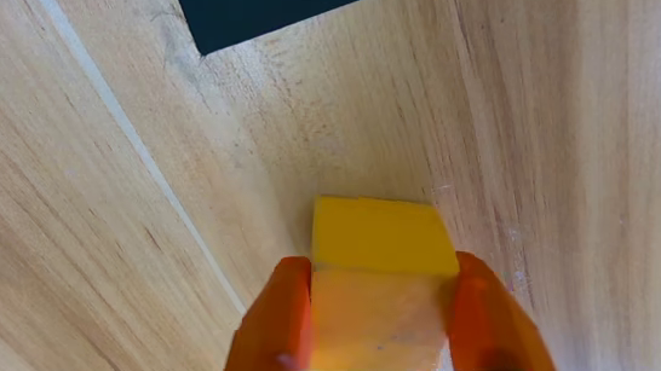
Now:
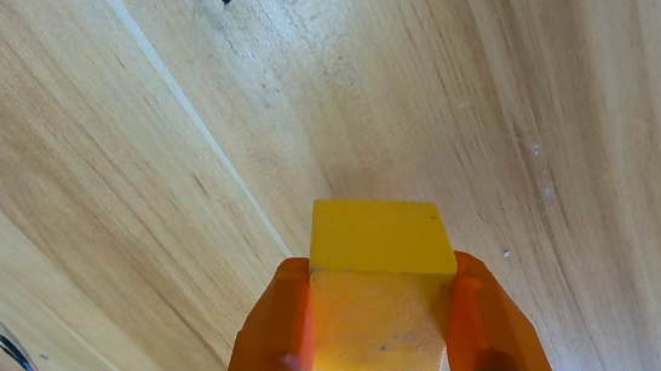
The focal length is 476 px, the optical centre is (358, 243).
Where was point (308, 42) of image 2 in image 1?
[290, 107]
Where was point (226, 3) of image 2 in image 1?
[203, 55]
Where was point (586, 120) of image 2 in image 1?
[565, 212]
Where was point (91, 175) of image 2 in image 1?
[22, 217]
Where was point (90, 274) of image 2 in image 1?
[11, 320]
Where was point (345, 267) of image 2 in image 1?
moved
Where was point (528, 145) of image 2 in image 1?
[505, 230]
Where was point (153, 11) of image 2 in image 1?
[115, 52]
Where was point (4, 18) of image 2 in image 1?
out of view
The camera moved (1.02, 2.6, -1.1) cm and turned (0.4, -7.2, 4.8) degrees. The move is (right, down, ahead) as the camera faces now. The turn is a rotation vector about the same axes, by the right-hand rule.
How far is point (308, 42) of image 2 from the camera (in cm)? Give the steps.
Same point in image 1: (290, 107)
Lens distortion: small
Without the rotation = (290, 107) rotated by (-0.4, 7.2, -4.8) degrees = (339, 116)
Parallax in y = 116 - 42 = 74 px
Pixels from centre = 116 - 243 = -127 px
Depth = (focal length * move down - pixels from centre * move ahead) / parallax = (476 * 2.6 - (-127) * (-1.1)) / 74 = (1237.6 - 139.7) / 74 = 1097.9 / 74 = 14.8 cm
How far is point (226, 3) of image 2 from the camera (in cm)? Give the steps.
Same point in image 1: (203, 55)
Lens distortion: small
Without the rotation = (203, 55) rotated by (-0.4, 7.2, -4.8) degrees = (253, 76)
Parallax in y = 76 - 3 = 73 px
Pixels from centre = 76 - 243 = -167 px
Depth = (focal length * move down - pixels from centre * move ahead) / parallax = (476 * 2.6 - (-167) * (-1.1)) / 73 = (1237.6 - 183.7) / 73 = 1053.9 / 73 = 14.4 cm
